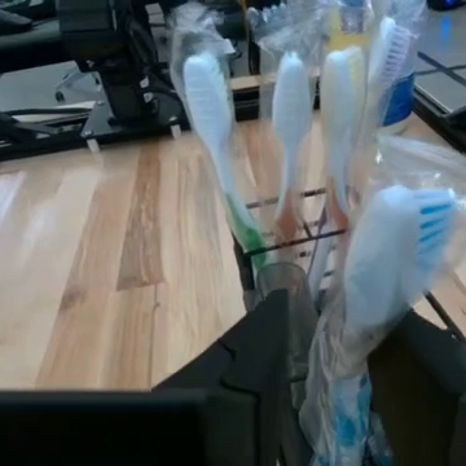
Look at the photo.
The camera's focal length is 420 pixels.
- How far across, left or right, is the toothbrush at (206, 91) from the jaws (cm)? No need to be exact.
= 4 left
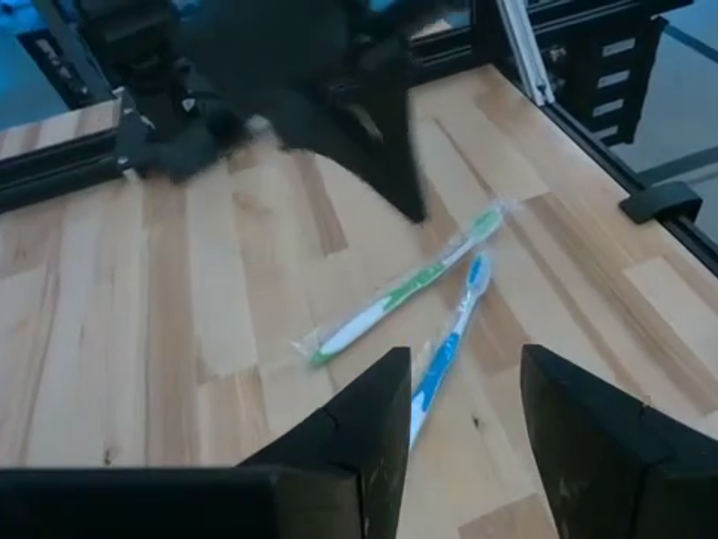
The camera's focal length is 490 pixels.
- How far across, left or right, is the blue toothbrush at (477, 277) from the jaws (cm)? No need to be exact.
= 3 right
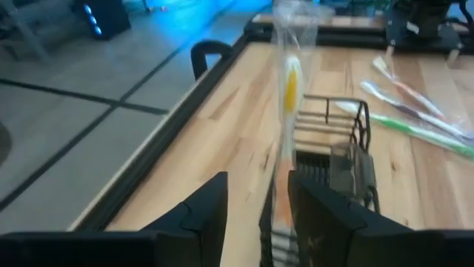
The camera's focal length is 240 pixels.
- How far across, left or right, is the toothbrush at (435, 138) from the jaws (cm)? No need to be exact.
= 25 right
